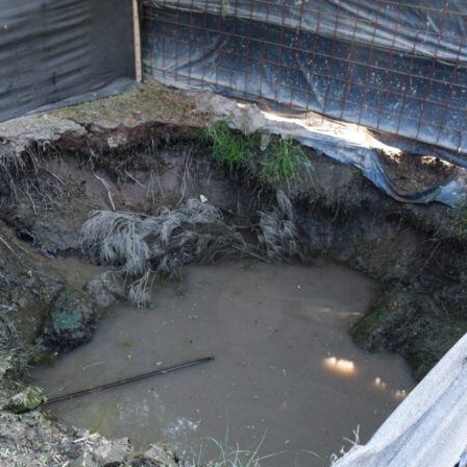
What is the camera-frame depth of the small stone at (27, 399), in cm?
356.1
